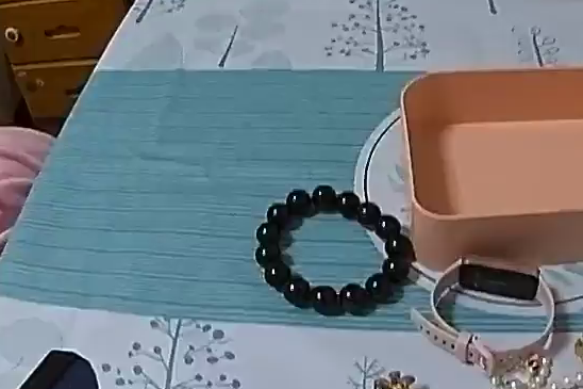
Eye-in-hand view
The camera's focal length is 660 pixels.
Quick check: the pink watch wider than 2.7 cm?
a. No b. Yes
b
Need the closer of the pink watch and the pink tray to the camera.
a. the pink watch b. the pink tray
a
